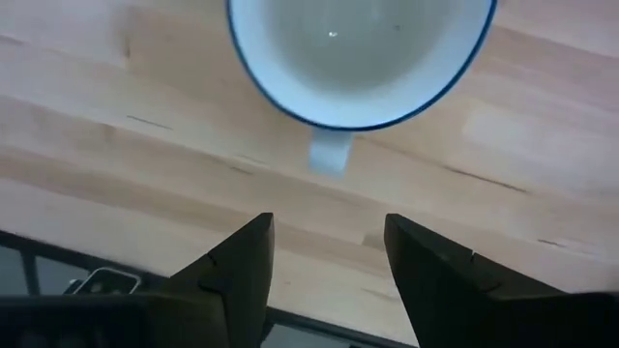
The camera depth at the spot at 599,188 is 0.217 m.
Weighing the spot at 162,229 against the spot at 398,177 for camera distance, the nearer is the spot at 398,177.
The depth of the spot at 515,84 is 0.196 m.
